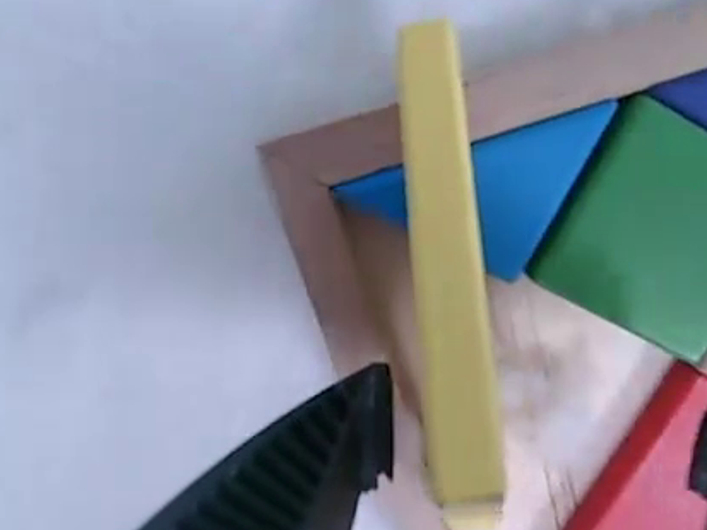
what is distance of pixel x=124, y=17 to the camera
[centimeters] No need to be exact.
I'd say 15 cm.

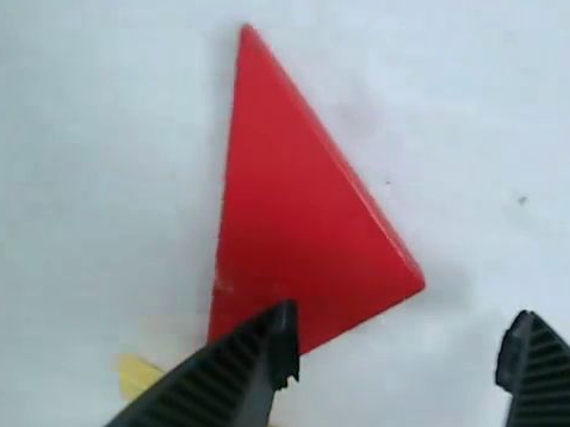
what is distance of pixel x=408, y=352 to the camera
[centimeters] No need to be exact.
I'd say 14 cm.

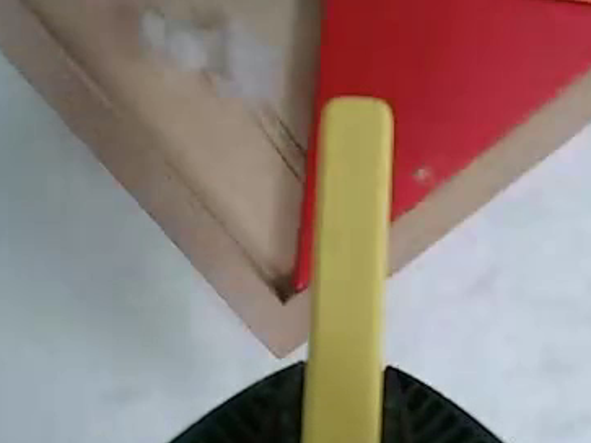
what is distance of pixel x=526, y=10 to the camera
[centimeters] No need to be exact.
I'd say 17 cm.

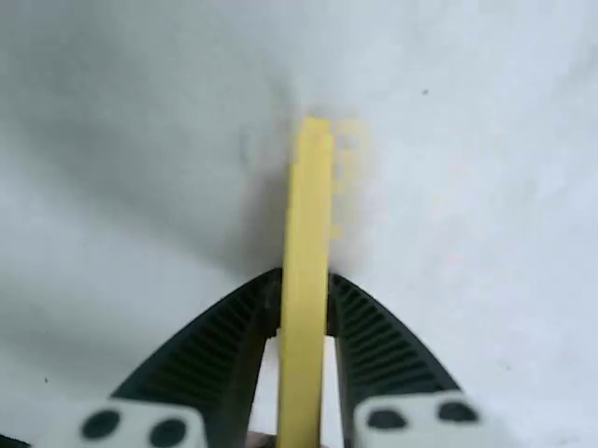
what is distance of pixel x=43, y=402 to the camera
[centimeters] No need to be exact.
I'd say 21 cm.

